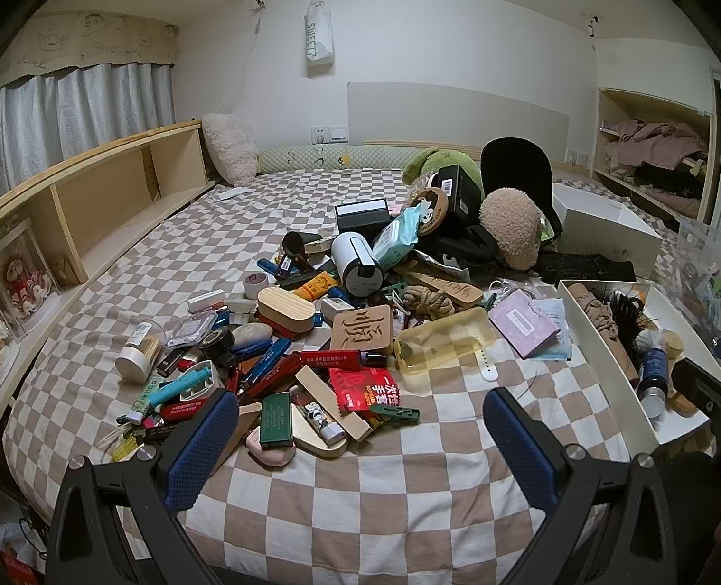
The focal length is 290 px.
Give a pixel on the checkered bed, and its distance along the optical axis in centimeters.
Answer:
[386, 504], 19.4 centimeters

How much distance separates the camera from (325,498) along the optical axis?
0.199 meters

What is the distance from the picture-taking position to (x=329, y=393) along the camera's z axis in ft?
0.891

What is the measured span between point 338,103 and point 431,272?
3.576 feet

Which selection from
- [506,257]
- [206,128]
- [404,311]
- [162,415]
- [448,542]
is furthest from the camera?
[206,128]

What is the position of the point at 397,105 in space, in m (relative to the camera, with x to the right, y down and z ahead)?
(0.169, -0.861, 1.133)

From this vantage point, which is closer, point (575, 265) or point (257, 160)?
point (575, 265)

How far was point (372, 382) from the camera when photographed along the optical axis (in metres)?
0.286

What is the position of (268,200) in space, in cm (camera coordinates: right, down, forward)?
(-29.0, -29.3, 86.1)

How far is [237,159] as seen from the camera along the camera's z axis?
99.3 centimetres

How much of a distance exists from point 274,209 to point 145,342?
0.587m

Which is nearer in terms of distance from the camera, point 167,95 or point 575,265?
point 575,265

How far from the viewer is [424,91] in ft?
3.565

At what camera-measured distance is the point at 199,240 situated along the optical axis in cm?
64.4

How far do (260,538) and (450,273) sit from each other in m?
0.421

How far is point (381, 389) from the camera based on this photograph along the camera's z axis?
0.279 metres

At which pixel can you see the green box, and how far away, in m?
[277, 419], 0.244 m

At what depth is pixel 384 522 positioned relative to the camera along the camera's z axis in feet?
0.592

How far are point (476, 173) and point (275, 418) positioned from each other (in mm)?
591
